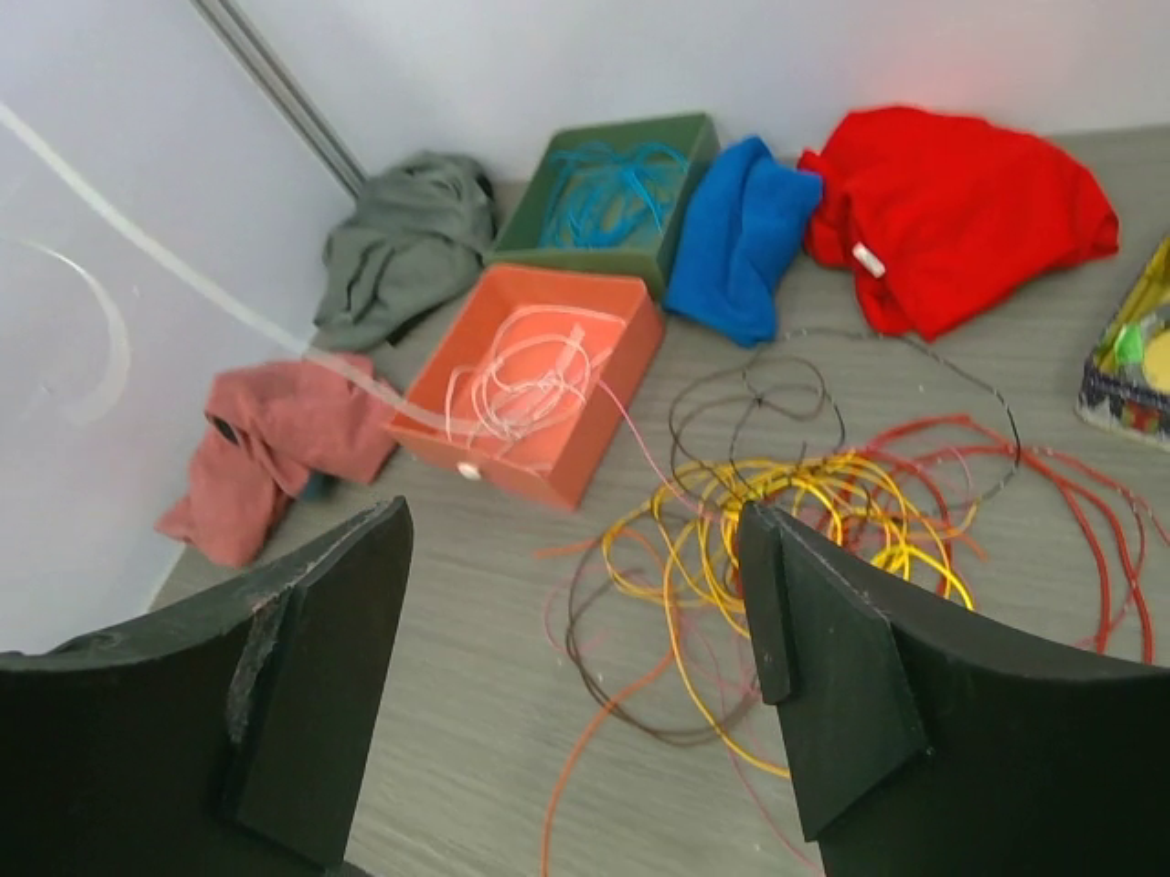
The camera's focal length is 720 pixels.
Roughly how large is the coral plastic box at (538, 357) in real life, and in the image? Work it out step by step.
True size ≈ 21.0 cm
Opposite edges: (474, 480), (582, 274)
Size in the image = sqrt((582 - 474)^2 + (480 - 274)^2) = 233 px
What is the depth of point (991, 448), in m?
0.476
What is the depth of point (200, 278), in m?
0.800
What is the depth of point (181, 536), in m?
0.717
